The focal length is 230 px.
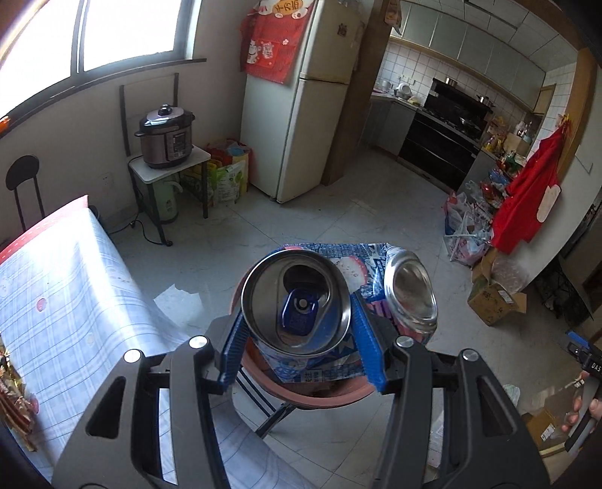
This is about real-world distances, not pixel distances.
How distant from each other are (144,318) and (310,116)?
130.7cm

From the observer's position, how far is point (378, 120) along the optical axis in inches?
93.97

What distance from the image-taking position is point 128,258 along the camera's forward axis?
102.9 centimetres

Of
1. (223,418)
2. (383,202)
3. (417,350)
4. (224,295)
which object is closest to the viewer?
(417,350)

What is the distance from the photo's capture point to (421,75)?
2254mm

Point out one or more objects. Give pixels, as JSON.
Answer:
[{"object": "bench", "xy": [71, 301]}]

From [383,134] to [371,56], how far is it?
1592 millimetres

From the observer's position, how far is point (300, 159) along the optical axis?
1415 millimetres

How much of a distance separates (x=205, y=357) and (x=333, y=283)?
65 mm

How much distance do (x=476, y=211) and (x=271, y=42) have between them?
2210 millimetres

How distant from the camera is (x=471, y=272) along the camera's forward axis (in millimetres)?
1532

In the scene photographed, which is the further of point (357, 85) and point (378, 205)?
point (378, 205)

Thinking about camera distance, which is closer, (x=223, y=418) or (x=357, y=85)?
(x=223, y=418)

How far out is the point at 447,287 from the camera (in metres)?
1.37

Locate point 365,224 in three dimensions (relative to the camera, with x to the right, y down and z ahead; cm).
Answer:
(46.7, -12.3, 164.4)

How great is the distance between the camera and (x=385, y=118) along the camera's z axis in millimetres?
2504

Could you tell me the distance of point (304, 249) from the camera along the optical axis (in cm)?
11.0

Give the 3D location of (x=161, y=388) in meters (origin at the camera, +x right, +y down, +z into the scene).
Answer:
(-0.051, 0.053, 0.060)
